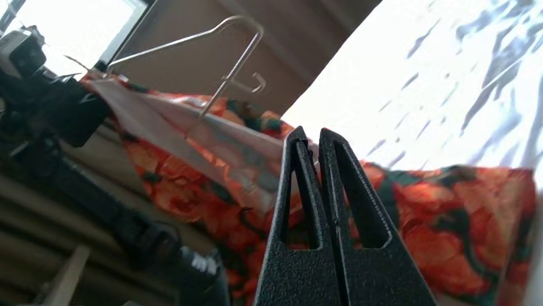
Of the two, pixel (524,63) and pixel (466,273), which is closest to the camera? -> pixel (466,273)
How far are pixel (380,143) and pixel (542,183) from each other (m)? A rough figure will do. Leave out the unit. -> 0.27
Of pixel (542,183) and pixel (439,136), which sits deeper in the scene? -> pixel (439,136)
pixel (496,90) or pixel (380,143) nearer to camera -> pixel (496,90)
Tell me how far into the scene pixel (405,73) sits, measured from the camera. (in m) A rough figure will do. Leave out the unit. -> 0.68
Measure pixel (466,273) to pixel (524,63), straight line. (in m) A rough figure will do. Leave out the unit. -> 0.31
